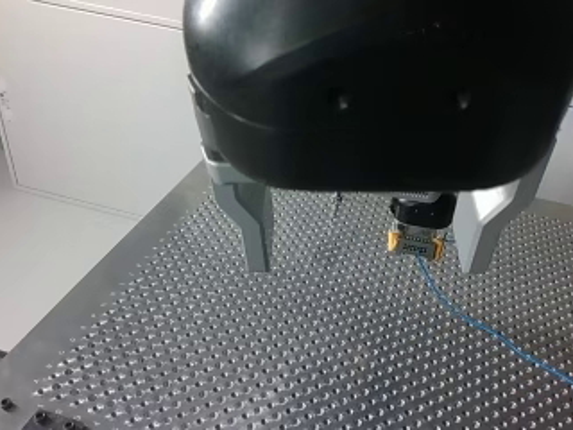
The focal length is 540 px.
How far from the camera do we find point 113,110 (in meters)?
1.713

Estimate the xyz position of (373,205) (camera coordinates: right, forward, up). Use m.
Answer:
(0.145, 0.902, 0.017)

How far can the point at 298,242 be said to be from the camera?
800 millimetres

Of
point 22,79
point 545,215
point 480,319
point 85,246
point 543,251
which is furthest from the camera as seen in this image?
point 85,246

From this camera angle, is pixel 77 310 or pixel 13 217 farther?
pixel 13 217

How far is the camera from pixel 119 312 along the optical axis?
65.6 centimetres

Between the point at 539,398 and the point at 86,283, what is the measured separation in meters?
0.554

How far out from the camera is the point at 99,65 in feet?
5.371

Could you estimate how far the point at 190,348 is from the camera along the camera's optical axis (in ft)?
2.028

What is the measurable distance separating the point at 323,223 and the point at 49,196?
1.470 metres

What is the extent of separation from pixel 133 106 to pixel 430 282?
1223 millimetres

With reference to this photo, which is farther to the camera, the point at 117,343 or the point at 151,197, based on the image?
the point at 151,197

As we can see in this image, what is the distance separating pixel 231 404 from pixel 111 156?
141.4 centimetres

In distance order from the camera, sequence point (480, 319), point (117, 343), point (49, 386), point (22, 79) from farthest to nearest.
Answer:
point (22, 79)
point (480, 319)
point (117, 343)
point (49, 386)

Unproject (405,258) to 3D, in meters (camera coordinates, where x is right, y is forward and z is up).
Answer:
(0.175, 0.787, -0.064)

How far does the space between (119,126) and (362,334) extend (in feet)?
4.320

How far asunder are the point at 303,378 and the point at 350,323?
10.7 cm

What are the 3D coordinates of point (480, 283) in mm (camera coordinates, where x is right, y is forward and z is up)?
(275, 751, -98)

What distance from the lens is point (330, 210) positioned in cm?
87.7

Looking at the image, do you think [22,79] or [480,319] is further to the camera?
[22,79]

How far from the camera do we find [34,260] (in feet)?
5.966

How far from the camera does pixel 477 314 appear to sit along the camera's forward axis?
699 mm

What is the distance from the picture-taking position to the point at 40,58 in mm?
1682
